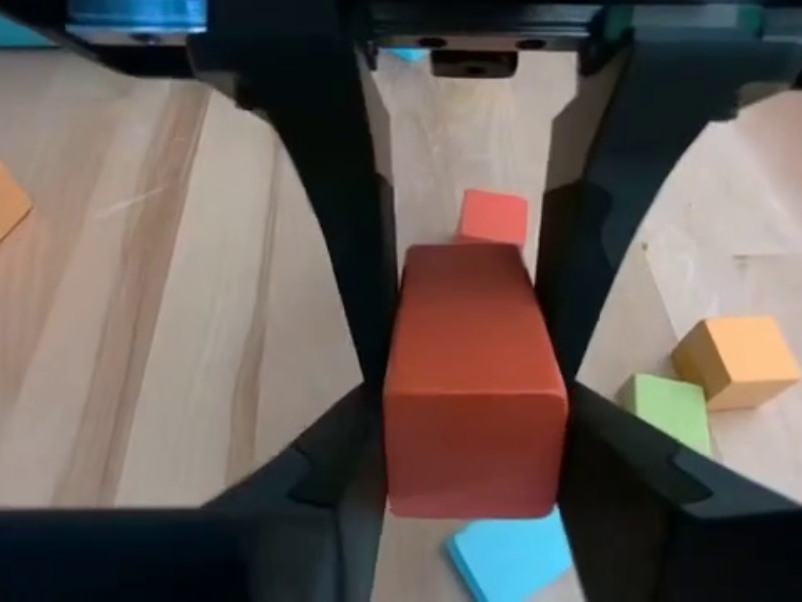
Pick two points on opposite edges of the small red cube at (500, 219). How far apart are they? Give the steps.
Physical size ≈ 2.9 cm
Edges: (462, 212), (526, 224)
Size in pixels = √((526 − 462)² + (224 − 212)²) = 65 px
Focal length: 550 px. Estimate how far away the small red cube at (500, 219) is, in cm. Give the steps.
Distance from the camera = focal length × physical size / size in pixels = 550 × 2.9 / 65 = 24.5 cm
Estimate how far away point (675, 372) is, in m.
0.240
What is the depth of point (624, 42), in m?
0.089
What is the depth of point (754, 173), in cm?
31.8
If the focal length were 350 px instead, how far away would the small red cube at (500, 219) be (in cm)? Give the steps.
Distance from the camera = focal length × physical size / size in pixels = 350 × 2.9 / 65 = 15.6 cm
